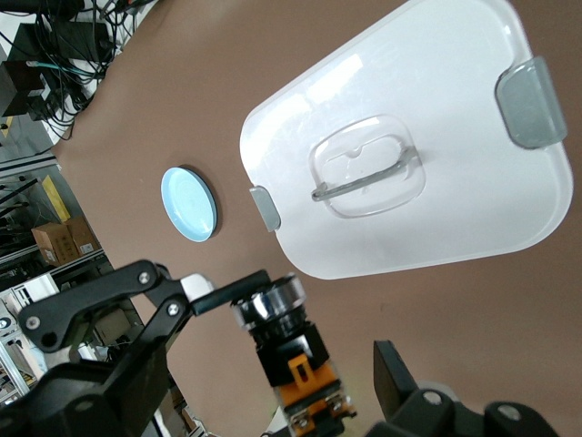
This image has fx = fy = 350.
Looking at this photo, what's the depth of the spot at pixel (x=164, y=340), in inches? 5.8
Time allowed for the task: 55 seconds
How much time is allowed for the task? 55 seconds
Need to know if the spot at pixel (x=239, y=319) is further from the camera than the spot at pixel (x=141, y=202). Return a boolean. false
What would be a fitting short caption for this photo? Robot workspace with lidded container
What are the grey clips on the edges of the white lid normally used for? They fasten the lid securely onto a container.
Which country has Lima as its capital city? Peru
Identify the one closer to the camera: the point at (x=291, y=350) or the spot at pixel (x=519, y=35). point at (x=291, y=350)
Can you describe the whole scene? A brown surface holds a white container lid with grey clips and a small light blue round dish. Black robotic parts, one with an orange section, reach in from the bottom. Tangled cables and cardboard boxes are visible off to the left.
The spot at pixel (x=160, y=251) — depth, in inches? 41.1
